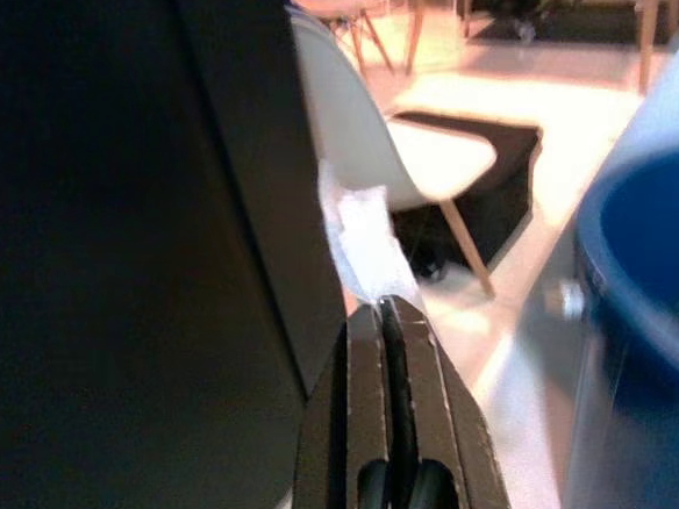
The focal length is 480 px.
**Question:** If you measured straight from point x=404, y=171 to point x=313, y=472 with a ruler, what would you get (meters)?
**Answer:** Somewhere around 0.744 meters.

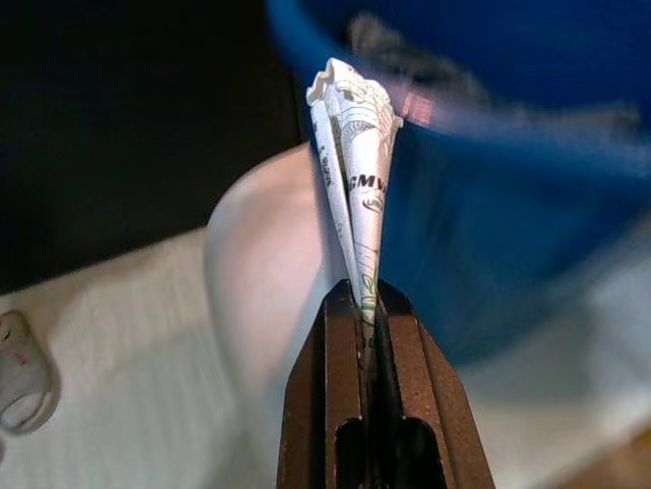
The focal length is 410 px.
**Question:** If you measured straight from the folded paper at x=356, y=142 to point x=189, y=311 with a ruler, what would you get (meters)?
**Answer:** Somewhere around 0.816 meters.

